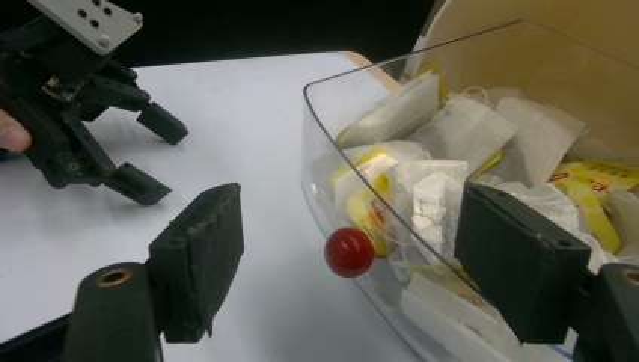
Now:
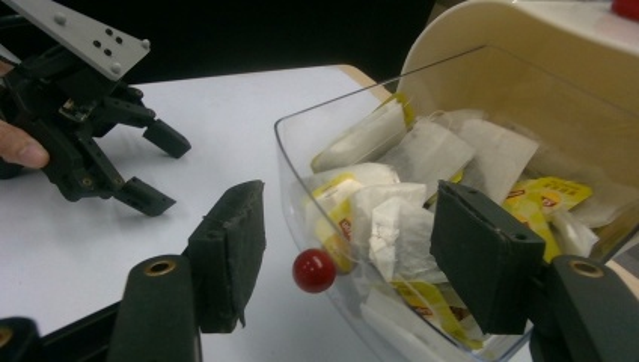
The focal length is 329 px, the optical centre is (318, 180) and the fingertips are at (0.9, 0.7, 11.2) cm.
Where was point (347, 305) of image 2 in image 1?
[380, 292]
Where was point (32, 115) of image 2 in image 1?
[11, 92]
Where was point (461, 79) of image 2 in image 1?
[496, 53]
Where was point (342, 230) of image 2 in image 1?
[375, 209]
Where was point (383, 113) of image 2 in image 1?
[417, 86]
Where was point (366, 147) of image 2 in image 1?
[397, 122]
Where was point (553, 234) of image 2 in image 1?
[609, 219]
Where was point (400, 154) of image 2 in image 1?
[431, 132]
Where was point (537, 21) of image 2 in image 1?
out of view
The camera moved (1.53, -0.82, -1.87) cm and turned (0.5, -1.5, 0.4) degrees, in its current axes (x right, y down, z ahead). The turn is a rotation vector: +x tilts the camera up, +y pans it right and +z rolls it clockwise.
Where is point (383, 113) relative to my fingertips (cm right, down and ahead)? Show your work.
Same point in image 1: (417, 86)
Lens distortion: small
Corrected for the turn = (417, 86) rotated by (-0.5, 1.5, -0.4) degrees = (426, 88)
Parallax in x = 426 - 383 = 43 px
Pixels from centre = 426 - 318 = 108 px
Depth = (focal length * move right - pixels from centre * move ahead) / parallax = (329 * 1.53 - 108 * (-1.87)) / 43 = (503.37 - (-201.96)) / 43 = 705.33 / 43 = 16.4 cm
Right of the camera = (x - centre x) * depth / focal length = (383 - 318) * 16.4 / 329 = 3.2 cm
Down from the camera = (y - centre y) * depth / focal length = (113 - 180) * 16.4 / 329 = -3.3 cm
Offset = (right, down, depth) - fingertips = (3.2, -3.3, 16.4) - (0.9, 0.7, 11.2) = (2.3, -4.0, 5.2) cm
Is that point where the fingertips would close? no
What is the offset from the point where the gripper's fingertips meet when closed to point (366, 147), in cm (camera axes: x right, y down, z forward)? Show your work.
Same point in image 1: (397, 122)
Lens distortion: small
Corrected for the turn = (397, 122) rotated by (-0.5, 1.5, -0.4) degrees = (406, 124)
Parallax in x = 406 - 366 = 40 px
Pixels from centre = 406 - 318 = 88 px
Depth = (focal length * move right - pixels from centre * move ahead) / parallax = (329 * 1.53 - 88 * (-1.87)) / 40 = (503.37 - (-164.56)) / 40 = 667.93 / 40 = 16.7 cm
Right of the camera = (x - centre x) * depth / focal length = (366 - 318) * 16.7 / 329 = 2.4 cm
Down from the camera = (y - centre y) * depth / focal length = (147 - 180) * 16.7 / 329 = -1.7 cm
Offset = (right, down, depth) - fingertips = (2.4, -1.7, 16.7) - (0.9, 0.7, 11.2) = (1.5, -2.4, 5.5) cm
Is that point where the fingertips would close? no
